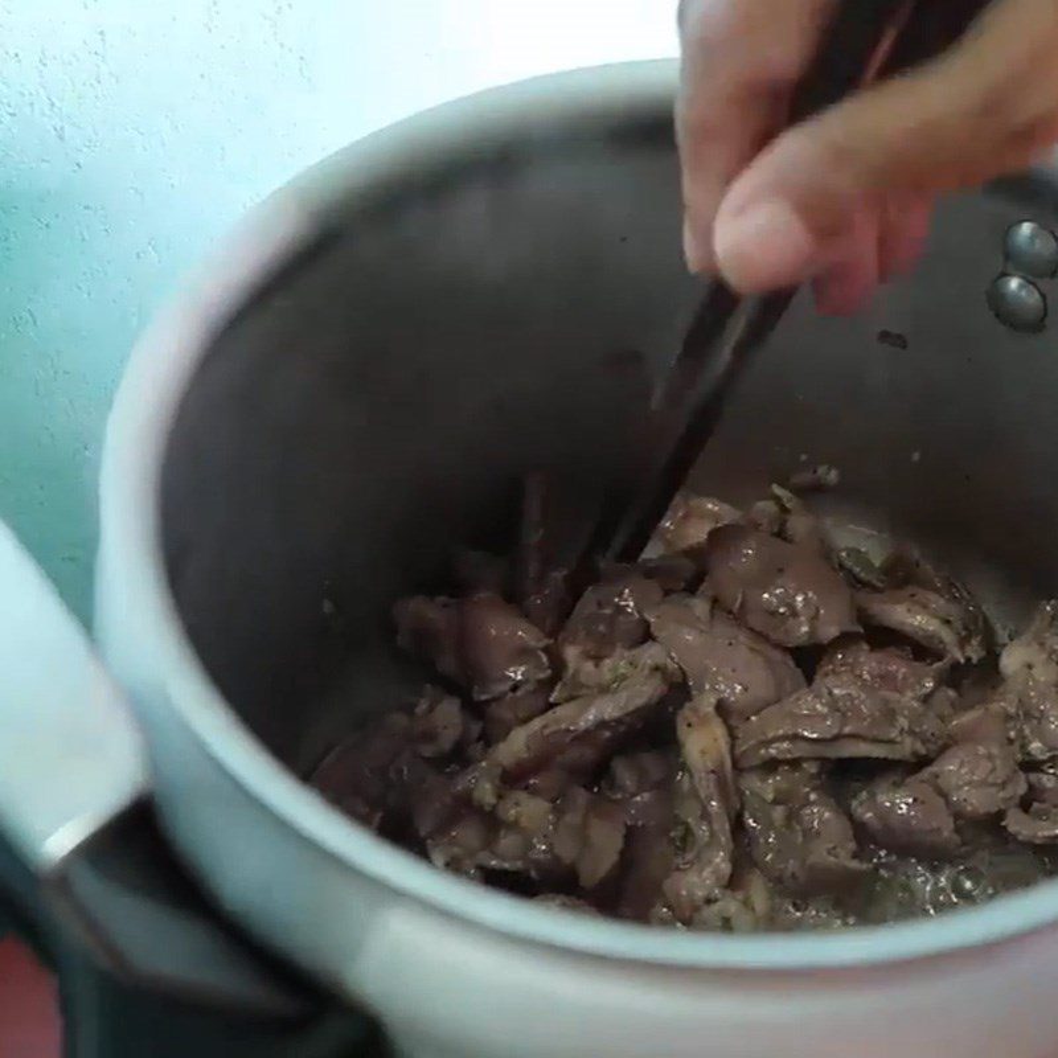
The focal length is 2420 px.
Question: Camera-to-browned meat at (701,811) range? In millimetres, please. No need to be exact.
Answer: Seen from the camera, the browned meat at (701,811) lies at a depth of 510 millimetres.

Question: depth of point (548,478)
In millimetres, please. No need to be exact.
Answer: Point (548,478) sits 589 millimetres from the camera.

Question: Point (829,488) or point (958,4): which one is nearer the camera?
Answer: Between point (829,488) and point (958,4), the one closer to the camera is point (958,4).

Question: Along the viewing direction, how far away is point (17,131)? In millimetres, please. No need to be exact.
Answer: Point (17,131) appears at a camera distance of 621 millimetres.

Question: The browned meat at (701,811) to point (829,488), how far? In millimetres, please. No need to be exact.
Answer: The 3D distance between the browned meat at (701,811) and point (829,488) comes to 123 millimetres.

